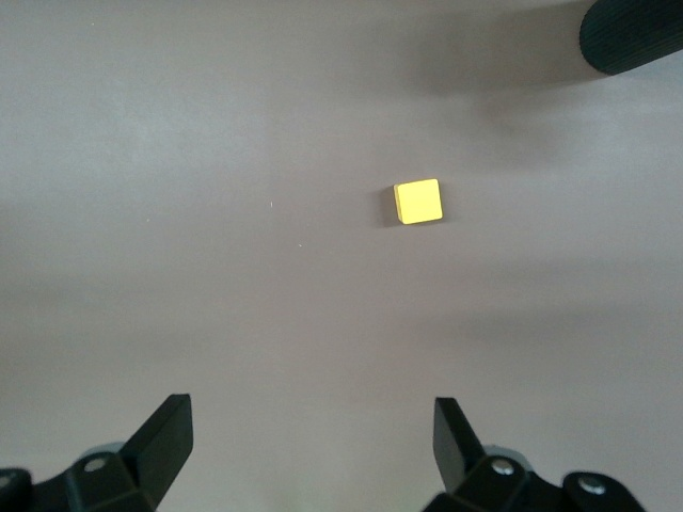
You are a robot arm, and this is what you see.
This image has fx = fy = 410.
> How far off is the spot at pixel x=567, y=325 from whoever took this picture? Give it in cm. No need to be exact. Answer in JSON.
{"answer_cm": 59}
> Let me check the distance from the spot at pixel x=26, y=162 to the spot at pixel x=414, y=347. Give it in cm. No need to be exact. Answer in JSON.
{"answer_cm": 60}
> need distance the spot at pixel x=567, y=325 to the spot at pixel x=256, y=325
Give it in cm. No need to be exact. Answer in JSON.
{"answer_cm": 45}
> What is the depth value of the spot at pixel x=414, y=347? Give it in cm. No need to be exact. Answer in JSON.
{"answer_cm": 60}
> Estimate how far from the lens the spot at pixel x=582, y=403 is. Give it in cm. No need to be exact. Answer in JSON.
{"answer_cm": 61}
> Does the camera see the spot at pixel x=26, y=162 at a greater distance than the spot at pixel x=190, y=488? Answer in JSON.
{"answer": false}
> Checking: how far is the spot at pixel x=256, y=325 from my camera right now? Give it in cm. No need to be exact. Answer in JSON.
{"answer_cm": 60}
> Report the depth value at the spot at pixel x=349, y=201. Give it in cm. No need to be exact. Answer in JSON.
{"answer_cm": 56}
